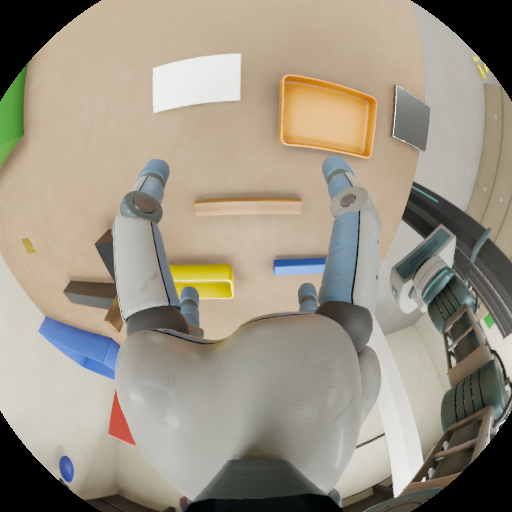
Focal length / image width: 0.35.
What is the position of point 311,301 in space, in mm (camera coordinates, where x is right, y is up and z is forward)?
(53, -44, 164)

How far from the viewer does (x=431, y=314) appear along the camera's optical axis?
247mm

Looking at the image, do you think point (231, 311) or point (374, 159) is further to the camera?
point (231, 311)

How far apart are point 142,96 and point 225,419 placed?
1.041 feet

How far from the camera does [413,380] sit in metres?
1.94

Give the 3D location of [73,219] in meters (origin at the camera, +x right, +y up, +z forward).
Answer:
(-0.389, 0.078, 0.237)

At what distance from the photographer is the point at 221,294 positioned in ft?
1.09

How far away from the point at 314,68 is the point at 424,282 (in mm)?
468

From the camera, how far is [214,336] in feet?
1.68

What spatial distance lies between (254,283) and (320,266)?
138 mm

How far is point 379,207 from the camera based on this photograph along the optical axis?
0.899 feet

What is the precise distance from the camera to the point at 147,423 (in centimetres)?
2.5

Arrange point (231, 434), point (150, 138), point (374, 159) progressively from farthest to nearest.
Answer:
1. point (374, 159)
2. point (150, 138)
3. point (231, 434)

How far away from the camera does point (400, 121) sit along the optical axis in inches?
6.50

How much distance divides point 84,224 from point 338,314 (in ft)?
1.44

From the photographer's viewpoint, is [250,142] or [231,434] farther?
[250,142]

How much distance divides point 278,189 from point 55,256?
0.62 m

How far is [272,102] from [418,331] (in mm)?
5022

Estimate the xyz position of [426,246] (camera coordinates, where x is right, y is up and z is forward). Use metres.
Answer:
(0.536, 0.030, 0.386)

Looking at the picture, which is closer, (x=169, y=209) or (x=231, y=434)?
(x=231, y=434)

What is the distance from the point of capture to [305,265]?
32.1 centimetres

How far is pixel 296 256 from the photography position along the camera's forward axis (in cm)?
33.4

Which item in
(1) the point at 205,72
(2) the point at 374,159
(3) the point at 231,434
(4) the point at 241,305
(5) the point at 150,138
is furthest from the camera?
(4) the point at 241,305
